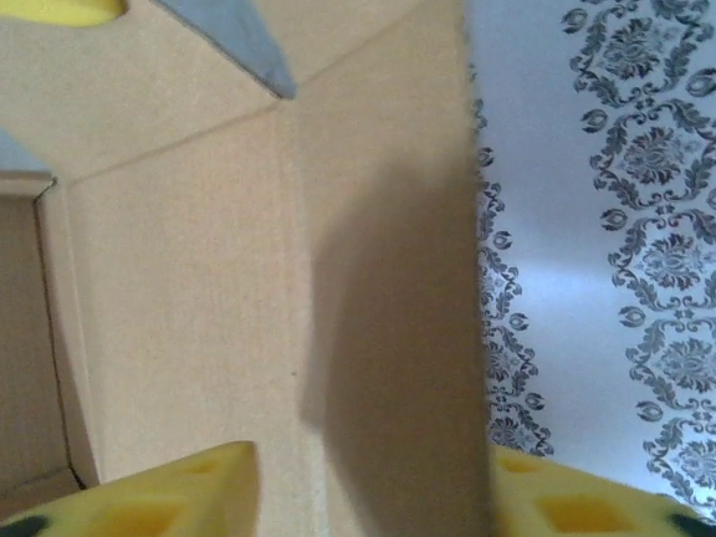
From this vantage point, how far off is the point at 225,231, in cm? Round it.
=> Close to 12 cm.
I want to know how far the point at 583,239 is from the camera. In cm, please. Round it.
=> About 31 cm.
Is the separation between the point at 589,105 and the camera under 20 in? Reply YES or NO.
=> YES
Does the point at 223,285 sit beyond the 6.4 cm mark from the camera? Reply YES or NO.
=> YES
